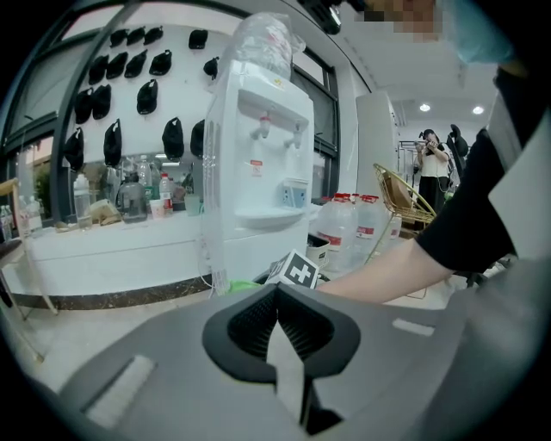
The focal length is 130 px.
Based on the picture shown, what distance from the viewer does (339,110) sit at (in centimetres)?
135.0

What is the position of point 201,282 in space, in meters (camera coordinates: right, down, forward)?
(-0.373, 0.315, 0.568)

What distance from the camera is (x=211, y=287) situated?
23.36 inches

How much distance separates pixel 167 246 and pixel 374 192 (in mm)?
1816

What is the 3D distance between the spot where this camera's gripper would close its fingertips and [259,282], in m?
0.247

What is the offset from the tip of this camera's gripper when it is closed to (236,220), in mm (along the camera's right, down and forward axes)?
(-94, -55, 173)

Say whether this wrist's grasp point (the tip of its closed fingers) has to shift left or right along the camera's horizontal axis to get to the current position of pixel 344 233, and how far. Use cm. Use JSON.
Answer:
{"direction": "right", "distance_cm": 43.2}

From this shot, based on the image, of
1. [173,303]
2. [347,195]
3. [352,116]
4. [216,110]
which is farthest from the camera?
[352,116]

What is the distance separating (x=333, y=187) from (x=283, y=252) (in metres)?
1.565

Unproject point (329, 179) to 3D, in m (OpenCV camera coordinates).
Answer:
(0.746, -0.566, 1.663)

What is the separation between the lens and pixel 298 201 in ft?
1.140

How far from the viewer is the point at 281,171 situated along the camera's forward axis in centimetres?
36.7

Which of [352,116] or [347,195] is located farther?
[352,116]

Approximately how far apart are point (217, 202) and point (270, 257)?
0.209 metres

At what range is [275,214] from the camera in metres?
0.307

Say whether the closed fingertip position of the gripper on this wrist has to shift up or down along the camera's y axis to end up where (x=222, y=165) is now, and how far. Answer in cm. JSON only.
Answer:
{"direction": "up", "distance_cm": 16.5}

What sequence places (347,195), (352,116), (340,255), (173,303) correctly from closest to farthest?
(173,303) → (340,255) → (347,195) → (352,116)

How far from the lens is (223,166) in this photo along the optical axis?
0.796 ft

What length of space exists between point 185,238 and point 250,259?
370 millimetres

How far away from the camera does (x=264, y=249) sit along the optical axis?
349 millimetres

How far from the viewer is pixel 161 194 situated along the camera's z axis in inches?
21.74

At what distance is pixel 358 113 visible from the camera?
1174 millimetres

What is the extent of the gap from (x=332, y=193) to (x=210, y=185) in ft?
5.456

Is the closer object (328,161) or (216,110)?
(216,110)

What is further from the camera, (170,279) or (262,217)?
(170,279)

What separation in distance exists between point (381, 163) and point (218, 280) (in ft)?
5.774

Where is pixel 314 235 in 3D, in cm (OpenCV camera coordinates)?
(27.0, 10.2, 86.0)
